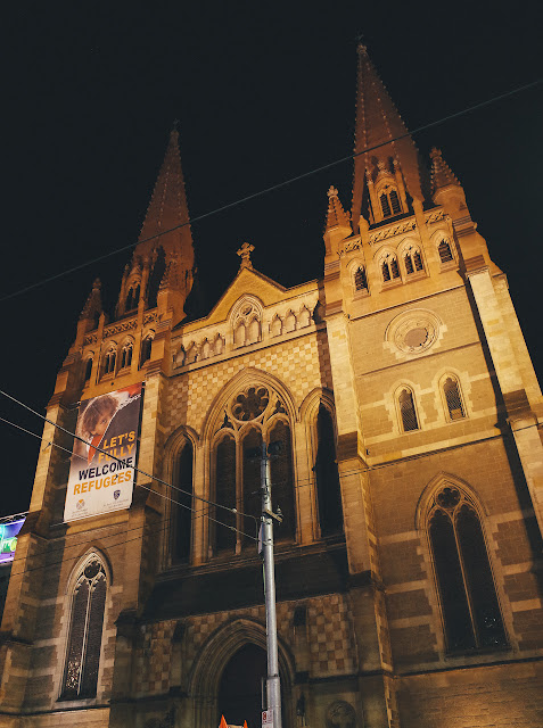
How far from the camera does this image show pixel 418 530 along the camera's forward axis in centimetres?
1759

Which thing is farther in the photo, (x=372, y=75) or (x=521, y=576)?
(x=372, y=75)

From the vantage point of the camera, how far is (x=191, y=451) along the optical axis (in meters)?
23.2

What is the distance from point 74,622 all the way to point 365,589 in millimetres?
10654

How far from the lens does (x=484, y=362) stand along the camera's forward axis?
1930cm

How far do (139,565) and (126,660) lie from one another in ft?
9.16

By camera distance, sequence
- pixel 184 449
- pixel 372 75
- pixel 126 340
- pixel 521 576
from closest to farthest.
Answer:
pixel 521 576
pixel 184 449
pixel 126 340
pixel 372 75

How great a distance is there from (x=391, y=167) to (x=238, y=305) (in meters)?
10.3

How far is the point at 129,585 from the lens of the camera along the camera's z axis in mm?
19594

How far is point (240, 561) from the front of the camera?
776 inches

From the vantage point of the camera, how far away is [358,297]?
2303cm

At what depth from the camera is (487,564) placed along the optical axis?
1664 centimetres

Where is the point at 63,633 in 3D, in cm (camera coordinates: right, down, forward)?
(-696, 899, 2067)

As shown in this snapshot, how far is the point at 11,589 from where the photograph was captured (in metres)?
21.1

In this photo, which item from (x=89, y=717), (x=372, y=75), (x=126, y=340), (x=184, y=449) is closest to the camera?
(x=89, y=717)

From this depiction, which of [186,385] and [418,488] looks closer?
[418,488]

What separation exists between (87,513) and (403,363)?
40.5 ft

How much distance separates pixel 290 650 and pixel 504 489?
7.29 metres

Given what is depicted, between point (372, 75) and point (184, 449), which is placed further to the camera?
point (372, 75)

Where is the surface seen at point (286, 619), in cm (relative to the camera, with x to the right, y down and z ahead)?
(41, 708, 1714)

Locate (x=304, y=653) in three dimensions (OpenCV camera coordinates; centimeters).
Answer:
(87, 763, 1630)

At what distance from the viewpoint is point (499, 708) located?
14.7 meters

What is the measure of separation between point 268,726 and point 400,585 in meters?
6.94
